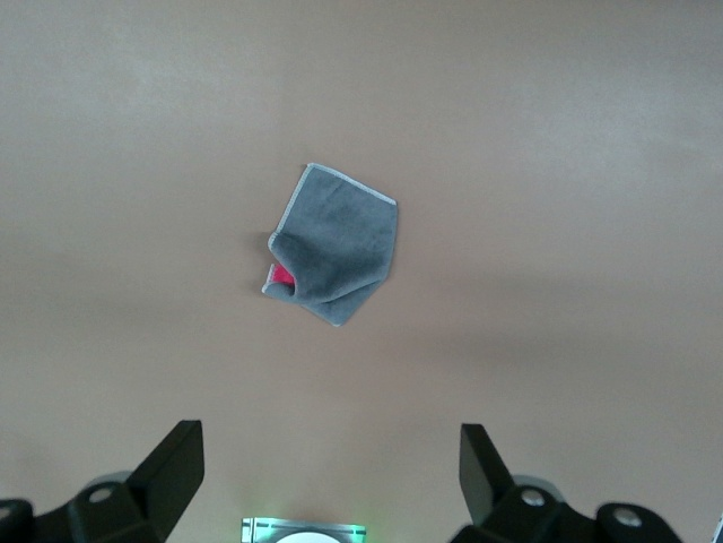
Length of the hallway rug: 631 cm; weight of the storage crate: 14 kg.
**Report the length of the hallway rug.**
The hallway rug is 631 cm long.

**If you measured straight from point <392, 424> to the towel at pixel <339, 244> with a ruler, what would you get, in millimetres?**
They're about 279 mm apart.

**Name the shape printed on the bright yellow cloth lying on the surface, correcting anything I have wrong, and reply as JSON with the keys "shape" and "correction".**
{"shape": null, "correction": "The cloth is mostly grey-blue, not bright yellow, and no printed shape is visible on it."}

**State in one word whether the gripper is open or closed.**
Open

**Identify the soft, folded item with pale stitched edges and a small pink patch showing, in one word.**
Cloth

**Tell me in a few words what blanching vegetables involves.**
Brief boiling, then chilling in ice water

